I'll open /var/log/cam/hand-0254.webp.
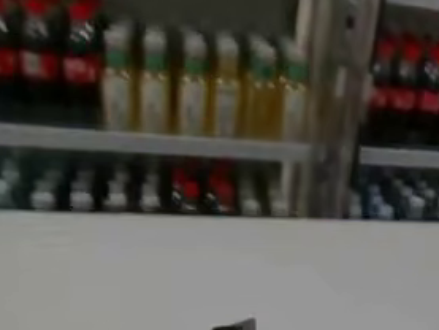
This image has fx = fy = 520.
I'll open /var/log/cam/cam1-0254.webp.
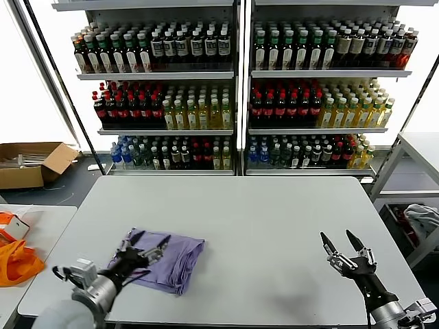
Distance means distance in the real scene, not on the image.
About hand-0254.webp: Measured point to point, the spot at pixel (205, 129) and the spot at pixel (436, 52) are 0.564 metres apart.
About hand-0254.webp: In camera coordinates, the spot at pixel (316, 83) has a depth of 1.128 metres.
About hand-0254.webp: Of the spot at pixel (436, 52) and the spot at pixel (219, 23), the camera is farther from the spot at pixel (219, 23).
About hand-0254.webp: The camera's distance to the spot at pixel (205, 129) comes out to 1.161 metres.
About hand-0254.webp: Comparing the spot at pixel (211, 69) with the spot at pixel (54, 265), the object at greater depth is the spot at pixel (211, 69).
